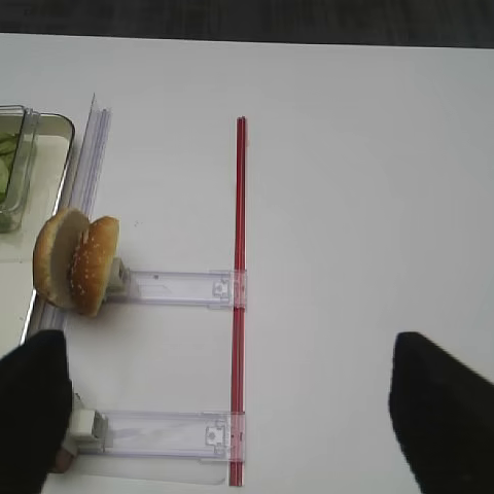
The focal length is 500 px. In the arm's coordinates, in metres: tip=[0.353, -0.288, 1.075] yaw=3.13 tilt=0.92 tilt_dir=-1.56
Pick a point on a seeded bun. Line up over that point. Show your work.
Seeded bun: pixel (97, 246)
Going straight down, the gripper lands at: (239, 487)
Gap right in the picture ≈ -0.115 m
Gap up in the picture ≈ 0.169 m
Picture right, in the arm's axes = (cos(yaw), sin(yaw)) = (cos(3.13), sin(3.13)) = (-1.000, 0.012)
Picture up, in the arm's axes = (-sin(yaw), cos(yaw)) = (-0.012, -1.000)
Move = gap right * picture right + gap up * picture up = -0.115 * (-1.000, 0.012) + 0.169 * (-0.012, -1.000) = (0.113, -0.170) m
Goal = tip + move = (0.353, -0.288) + (0.113, -0.170) = (0.466, -0.458) m
Distance to move = sqrt(0.113^2 + (-0.170)^2) = 0.204 m
Lined up before moving (within 0.02 m)? 0.204 >= 0.02, so no
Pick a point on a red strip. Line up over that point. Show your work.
Red strip: pixel (239, 311)
Going straight down, the gripper lands at: (239, 487)
Gap right in the picture ≈ 0.000 m
Gap up in the picture ≈ 0.147 m
Picture right, in the arm's axes = (cos(yaw), sin(yaw)) = (cos(3.13), sin(3.13)) = (-1.000, 0.012)
Picture up, in the arm's axes = (-sin(yaw), cos(yaw)) = (-0.012, -1.000)
Move = gap right * picture right + gap up * picture up = 0.000 * (-1.000, 0.012) + 0.147 * (-0.012, -1.000) = (-0.002, -0.147) m
Goal = tip + move = (0.353, -0.288) + (-0.002, -0.147) = (0.351, -0.435) m
Distance to move = sqrt((-0.002)^2 + (-0.147)^2) = 0.147 m
Lined up before moving (within 0.02 m)? 0.147 >= 0.02, so no
